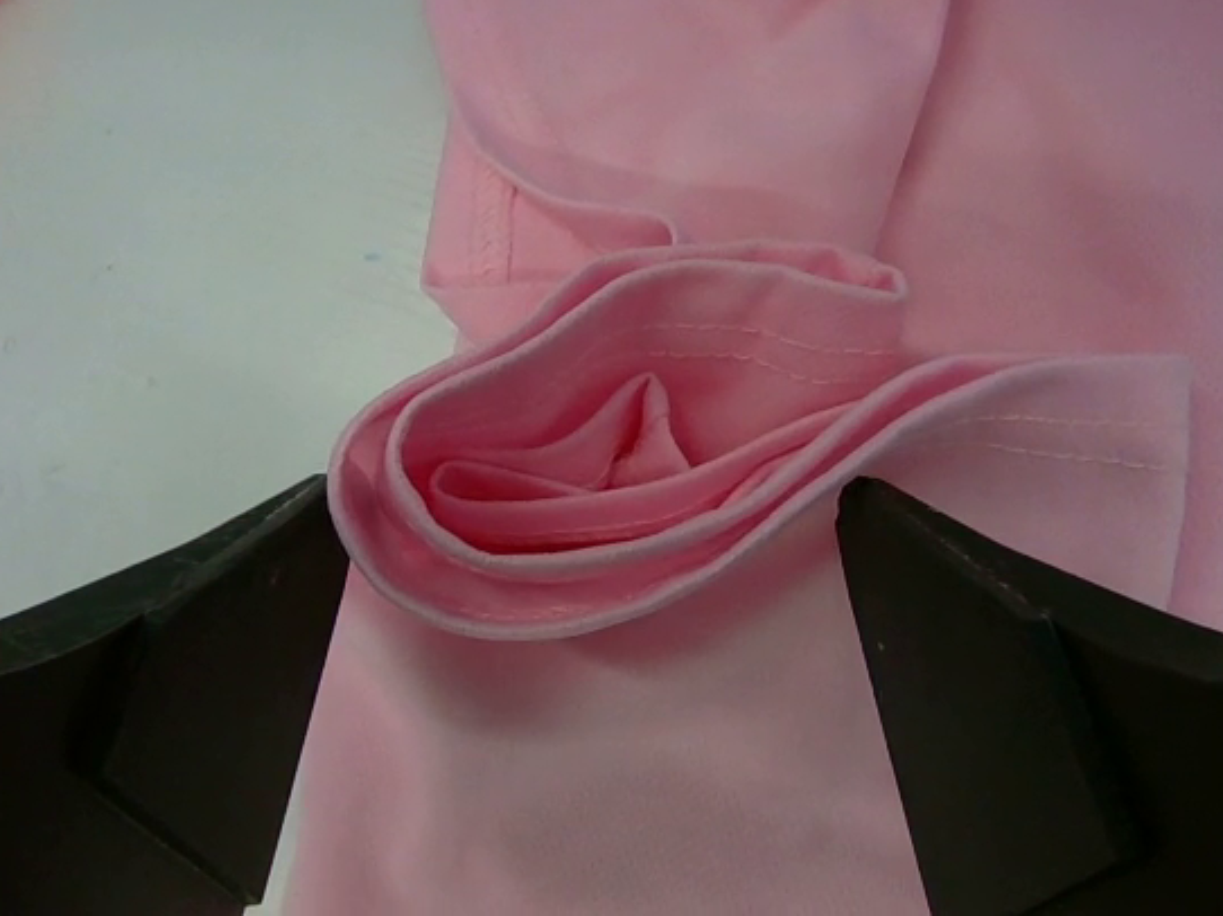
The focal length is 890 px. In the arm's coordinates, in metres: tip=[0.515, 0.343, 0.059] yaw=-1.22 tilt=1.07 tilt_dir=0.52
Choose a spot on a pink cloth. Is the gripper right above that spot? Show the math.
Pink cloth: at (826, 188)
Going straight down, the gripper lands at: (590, 495)
Gap right in the image ≈ 0.040 m
Gap up in the image ≈ 0.058 m
Image right, in the arm's axes = (cos(yaw), sin(yaw)) = (cos(-1.22), sin(-1.22)) = (0.344, -0.939)
Image up, in the arm's axes = (-sin(yaw), cos(yaw)) = (0.939, 0.344)
Move = gap right * image right + gap up * image up = 0.040 * (0.344, -0.939) + 0.058 * (0.939, 0.344) = (0.068, -0.018) m
Goal = tip + move = (0.515, 0.343) + (0.068, -0.018) = (0.583, 0.325) m
Length of the move = sqrt(0.068^2 + (-0.018)^2) = 0.070 m
Lined up (within 0.02 m)? 0.070 >= 0.02, so no
